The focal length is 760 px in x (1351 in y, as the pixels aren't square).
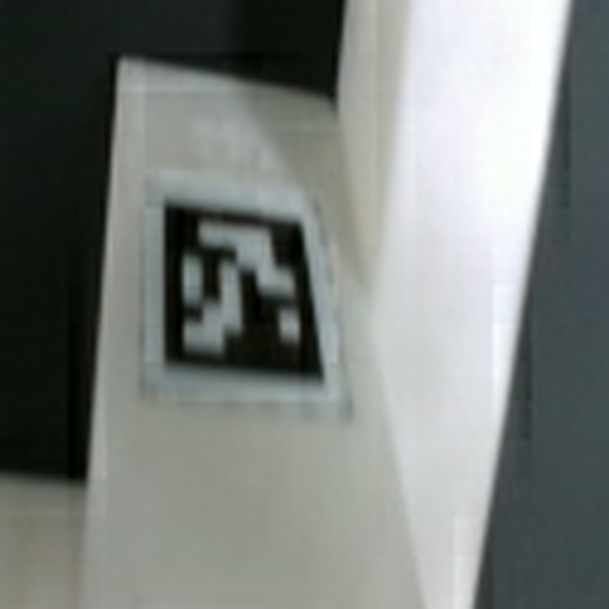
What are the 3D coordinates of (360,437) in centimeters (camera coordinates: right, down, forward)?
(0.7, 0.9, 9.1)

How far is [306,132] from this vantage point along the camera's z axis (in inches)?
4.77

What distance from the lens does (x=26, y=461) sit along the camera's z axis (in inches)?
5.14

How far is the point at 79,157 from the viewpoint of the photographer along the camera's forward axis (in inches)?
4.80

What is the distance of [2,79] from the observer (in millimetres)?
117

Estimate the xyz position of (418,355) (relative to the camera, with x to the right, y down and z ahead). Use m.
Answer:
(0.015, 0.004, 0.107)

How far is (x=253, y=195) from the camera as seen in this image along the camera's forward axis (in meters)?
0.11

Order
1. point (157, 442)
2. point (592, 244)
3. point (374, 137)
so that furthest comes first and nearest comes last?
point (592, 244), point (374, 137), point (157, 442)

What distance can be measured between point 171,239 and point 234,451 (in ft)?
0.08

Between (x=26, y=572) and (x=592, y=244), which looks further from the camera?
(x=592, y=244)

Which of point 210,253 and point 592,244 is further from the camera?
point 592,244

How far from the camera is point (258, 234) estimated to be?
106 millimetres

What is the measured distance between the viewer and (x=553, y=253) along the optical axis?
14.2 cm

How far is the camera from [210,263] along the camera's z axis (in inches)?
3.99

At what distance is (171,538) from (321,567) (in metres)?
0.02

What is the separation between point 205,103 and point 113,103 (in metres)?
0.01

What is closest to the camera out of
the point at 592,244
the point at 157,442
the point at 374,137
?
the point at 157,442

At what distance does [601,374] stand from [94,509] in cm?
10.5

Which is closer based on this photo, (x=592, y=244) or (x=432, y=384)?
(x=432, y=384)

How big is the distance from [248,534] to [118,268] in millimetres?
30

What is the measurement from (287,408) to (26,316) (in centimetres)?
5.7

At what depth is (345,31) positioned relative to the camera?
124mm

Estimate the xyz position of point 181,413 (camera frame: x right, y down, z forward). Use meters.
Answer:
(-0.014, 0.007, 0.087)
